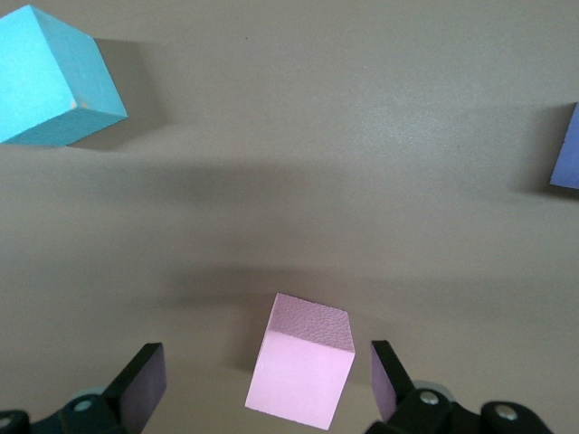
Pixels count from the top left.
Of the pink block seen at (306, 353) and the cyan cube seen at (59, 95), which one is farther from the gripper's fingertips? cyan cube
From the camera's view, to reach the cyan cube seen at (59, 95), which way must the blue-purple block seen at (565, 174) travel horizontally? left
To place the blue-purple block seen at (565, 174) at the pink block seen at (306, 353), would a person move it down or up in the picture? down
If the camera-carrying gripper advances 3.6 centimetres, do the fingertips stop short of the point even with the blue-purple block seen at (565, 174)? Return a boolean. true
